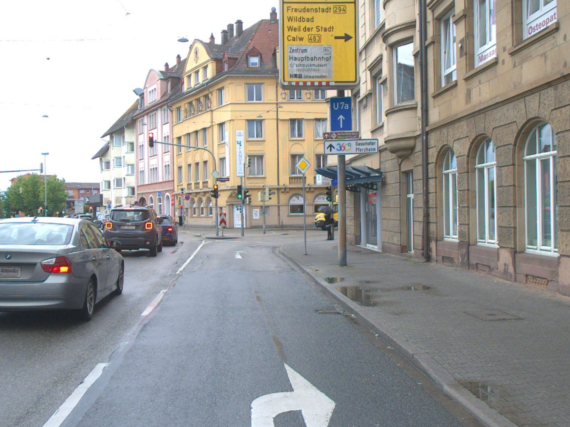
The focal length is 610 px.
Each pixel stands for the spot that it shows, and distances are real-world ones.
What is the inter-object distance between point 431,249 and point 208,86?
155ft

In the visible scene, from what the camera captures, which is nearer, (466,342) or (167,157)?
(466,342)

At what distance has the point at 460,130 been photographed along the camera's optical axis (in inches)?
575

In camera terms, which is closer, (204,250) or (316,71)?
(316,71)

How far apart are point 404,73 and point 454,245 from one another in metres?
6.82

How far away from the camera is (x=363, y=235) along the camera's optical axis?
2583 centimetres

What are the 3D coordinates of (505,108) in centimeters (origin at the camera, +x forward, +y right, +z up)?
(1230, 440, 200)

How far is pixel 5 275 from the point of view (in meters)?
7.55

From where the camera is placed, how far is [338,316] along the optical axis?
31.6ft

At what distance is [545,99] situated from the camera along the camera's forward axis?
10705mm

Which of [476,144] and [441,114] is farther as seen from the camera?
[441,114]

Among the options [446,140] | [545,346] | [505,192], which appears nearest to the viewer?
[545,346]

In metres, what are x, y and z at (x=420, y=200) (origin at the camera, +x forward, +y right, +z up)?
(17.80, 3.92, 0.37)

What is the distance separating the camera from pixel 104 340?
743cm

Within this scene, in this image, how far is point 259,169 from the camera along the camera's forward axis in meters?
57.8

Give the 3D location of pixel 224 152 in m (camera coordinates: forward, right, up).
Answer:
(58.70, -5.84, 5.57)

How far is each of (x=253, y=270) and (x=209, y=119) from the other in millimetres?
45864

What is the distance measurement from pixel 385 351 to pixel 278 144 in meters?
50.7

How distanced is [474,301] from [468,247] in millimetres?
4018

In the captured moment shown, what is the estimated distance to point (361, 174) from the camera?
74.3 feet

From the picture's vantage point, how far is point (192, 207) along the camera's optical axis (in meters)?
67.0

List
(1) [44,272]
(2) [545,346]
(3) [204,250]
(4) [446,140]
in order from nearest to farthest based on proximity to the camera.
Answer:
(2) [545,346]
(1) [44,272]
(4) [446,140]
(3) [204,250]

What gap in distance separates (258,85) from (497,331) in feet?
179
